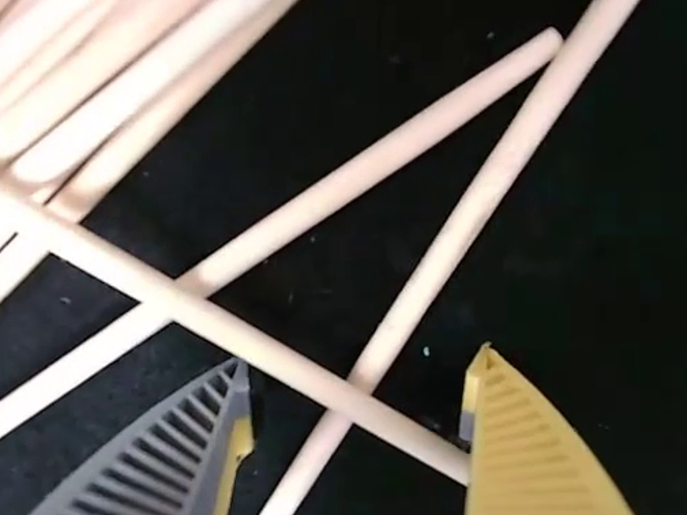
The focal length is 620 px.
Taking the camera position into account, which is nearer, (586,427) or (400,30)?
(400,30)

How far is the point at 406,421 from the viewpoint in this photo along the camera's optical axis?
0.399ft

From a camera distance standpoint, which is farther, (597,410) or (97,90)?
(597,410)

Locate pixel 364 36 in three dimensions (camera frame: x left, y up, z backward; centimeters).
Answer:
(-0.3, 3.6, -10.3)

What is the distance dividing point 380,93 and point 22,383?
8.8 centimetres

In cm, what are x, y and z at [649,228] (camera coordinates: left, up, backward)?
(-5.4, 0.5, -11.6)

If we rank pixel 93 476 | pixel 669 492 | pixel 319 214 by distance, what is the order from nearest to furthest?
1. pixel 93 476
2. pixel 319 214
3. pixel 669 492

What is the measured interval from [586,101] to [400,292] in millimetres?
45

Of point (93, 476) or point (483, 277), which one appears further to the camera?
point (483, 277)

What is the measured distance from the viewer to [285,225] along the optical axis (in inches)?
4.33

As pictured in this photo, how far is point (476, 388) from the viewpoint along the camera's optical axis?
0.114 m

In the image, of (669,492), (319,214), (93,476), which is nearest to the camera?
(93,476)

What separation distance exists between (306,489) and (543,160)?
0.079 meters

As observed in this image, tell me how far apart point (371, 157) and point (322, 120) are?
0.010m

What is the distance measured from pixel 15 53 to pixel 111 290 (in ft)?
0.141

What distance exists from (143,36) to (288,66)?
23 millimetres

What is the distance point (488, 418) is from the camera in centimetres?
10.4

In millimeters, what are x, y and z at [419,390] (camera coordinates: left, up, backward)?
(-15, -26, -123)

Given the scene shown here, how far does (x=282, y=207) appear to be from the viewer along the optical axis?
0.110 metres

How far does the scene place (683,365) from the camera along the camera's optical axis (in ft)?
0.409

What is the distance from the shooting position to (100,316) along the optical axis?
0.114 m

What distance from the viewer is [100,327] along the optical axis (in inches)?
4.53

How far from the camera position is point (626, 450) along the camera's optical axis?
5.10 inches
